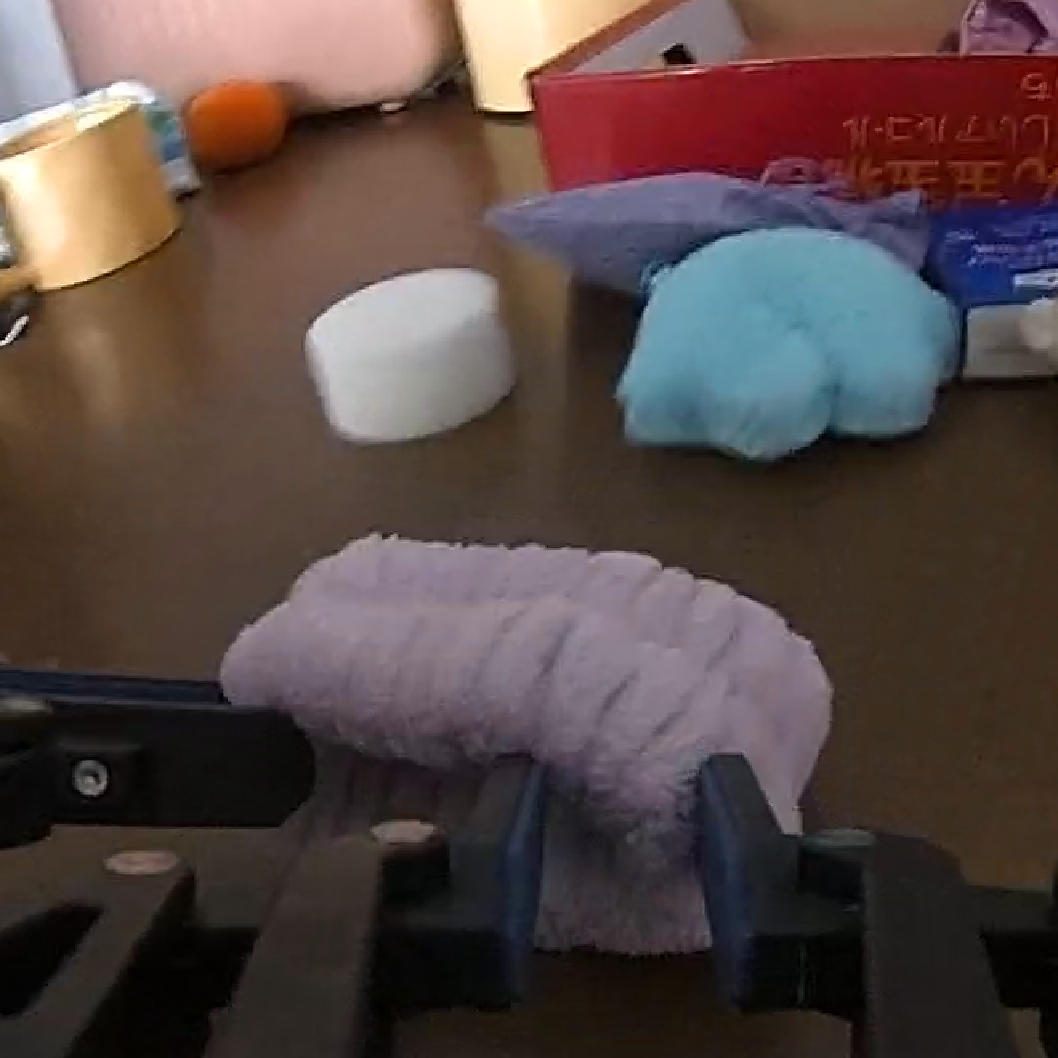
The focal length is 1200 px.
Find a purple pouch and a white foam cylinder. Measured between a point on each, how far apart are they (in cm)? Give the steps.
Purple pouch: at (694, 228), depth ≈ 35.0 cm
White foam cylinder: at (414, 356), depth ≈ 34.1 cm
Gap in the image plane ≈ 9.1 cm
Depth gap = 35.0 - 34.1 = 0.9 cm
Total distance = √(gap in the image plane² + depth gap²) = √(9.1² + 0.9²) = 9.1 cm
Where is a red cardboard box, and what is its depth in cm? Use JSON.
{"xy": [983, 116], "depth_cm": 36.9}
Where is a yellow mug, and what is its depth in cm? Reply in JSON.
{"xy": [77, 196], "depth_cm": 55.3}
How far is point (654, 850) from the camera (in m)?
0.15
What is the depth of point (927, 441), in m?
0.30
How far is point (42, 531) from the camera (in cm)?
35.0
